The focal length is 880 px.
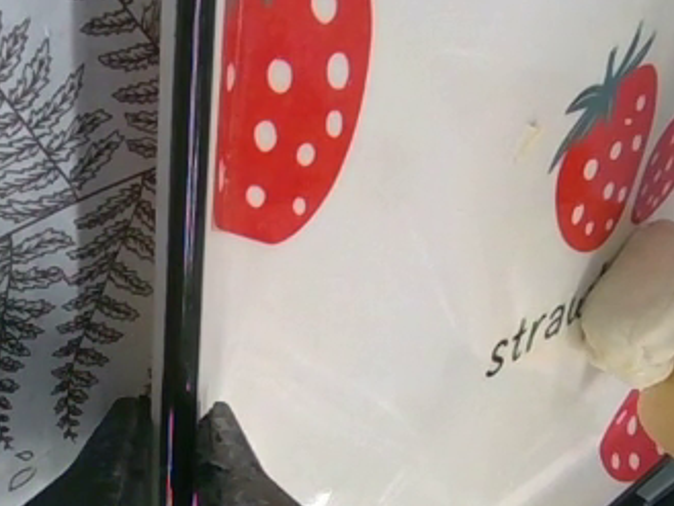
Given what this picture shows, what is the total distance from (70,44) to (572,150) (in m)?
0.147

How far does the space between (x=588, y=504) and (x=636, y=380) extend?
0.114 m

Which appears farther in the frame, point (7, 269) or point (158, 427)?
point (158, 427)

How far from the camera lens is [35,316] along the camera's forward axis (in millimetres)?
122

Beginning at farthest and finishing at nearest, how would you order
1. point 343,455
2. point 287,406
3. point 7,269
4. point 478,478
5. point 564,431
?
point 564,431 → point 478,478 → point 343,455 → point 287,406 → point 7,269

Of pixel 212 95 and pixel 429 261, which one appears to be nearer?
pixel 212 95

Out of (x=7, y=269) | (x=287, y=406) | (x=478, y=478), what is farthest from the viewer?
(x=478, y=478)

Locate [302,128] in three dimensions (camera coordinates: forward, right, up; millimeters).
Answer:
(146, -6, 20)

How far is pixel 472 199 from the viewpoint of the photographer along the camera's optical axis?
0.655 ft

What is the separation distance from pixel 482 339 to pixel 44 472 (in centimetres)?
12.8

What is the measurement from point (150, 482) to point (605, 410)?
260mm

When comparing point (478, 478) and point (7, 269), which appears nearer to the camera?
point (7, 269)

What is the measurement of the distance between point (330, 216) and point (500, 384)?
0.366 feet

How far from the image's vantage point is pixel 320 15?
0.139m

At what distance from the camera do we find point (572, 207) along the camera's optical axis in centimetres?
24.1

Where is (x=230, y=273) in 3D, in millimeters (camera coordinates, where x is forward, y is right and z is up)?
(146, -18, -4)

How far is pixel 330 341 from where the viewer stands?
179 millimetres

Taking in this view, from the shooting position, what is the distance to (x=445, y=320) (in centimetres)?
21.3

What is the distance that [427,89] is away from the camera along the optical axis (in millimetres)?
170

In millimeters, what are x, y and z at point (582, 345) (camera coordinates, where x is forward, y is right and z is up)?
(289, 74, -29)

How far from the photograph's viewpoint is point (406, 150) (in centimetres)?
17.3

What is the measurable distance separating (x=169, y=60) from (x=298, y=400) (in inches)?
3.20

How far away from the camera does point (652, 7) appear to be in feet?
0.748
